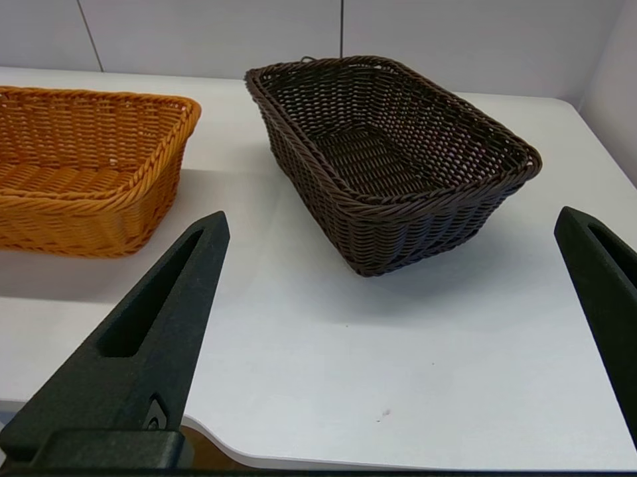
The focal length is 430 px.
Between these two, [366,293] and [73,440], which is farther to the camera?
[366,293]

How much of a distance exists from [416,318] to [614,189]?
0.388 m

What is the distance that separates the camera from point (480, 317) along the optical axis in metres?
0.391

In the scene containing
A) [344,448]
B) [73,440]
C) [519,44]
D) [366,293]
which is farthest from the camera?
[519,44]

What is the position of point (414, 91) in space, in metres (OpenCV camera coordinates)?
(0.120, -0.184, 0.539)

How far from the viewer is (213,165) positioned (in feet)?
1.839

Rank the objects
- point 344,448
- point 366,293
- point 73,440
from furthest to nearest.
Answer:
point 366,293
point 344,448
point 73,440

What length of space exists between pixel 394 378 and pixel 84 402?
30.3 centimetres

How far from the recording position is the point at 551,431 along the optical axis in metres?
0.308

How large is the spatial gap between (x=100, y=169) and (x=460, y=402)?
485mm

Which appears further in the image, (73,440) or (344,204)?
(344,204)

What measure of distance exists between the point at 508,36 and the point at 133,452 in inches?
31.26

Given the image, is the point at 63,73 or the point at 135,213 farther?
the point at 63,73

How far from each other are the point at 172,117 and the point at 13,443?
0.477m

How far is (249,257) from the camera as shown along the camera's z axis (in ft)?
1.426

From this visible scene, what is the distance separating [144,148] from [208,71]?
30.6 centimetres

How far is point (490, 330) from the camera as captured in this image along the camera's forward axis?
1.245ft

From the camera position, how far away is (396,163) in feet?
1.791

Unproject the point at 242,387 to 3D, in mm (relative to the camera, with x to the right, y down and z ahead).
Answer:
(-59, 116, 328)

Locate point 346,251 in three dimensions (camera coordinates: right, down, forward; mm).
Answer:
(26, 12, 406)

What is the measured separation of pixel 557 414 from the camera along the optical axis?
1.049 feet

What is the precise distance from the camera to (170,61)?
743mm

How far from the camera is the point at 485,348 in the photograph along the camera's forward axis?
364 millimetres
